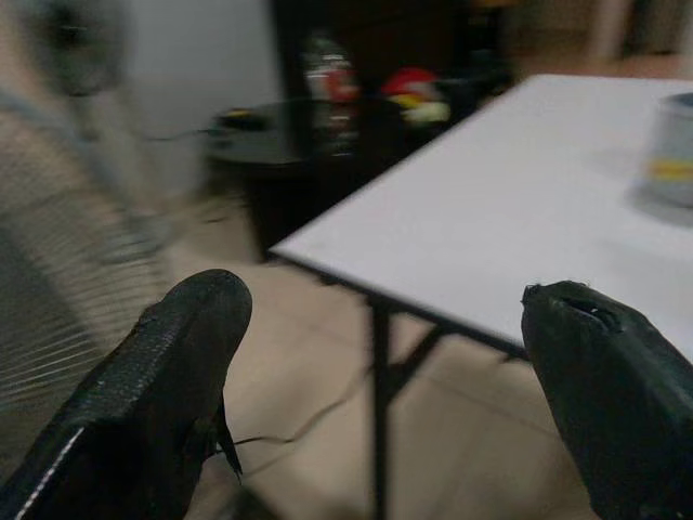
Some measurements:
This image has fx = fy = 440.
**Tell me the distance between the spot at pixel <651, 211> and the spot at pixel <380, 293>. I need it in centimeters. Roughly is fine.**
Straight line: 25 centimeters.

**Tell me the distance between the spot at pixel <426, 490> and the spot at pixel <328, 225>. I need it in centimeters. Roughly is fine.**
Straight line: 65 centimeters.

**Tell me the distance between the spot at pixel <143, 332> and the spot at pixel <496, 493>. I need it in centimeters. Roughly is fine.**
Straight line: 91 centimeters.

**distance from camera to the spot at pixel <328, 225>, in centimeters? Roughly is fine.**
The depth is 41 centimeters.

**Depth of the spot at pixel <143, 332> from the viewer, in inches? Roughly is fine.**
3 inches.

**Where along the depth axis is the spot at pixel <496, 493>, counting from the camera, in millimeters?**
Looks like 814 millimeters.

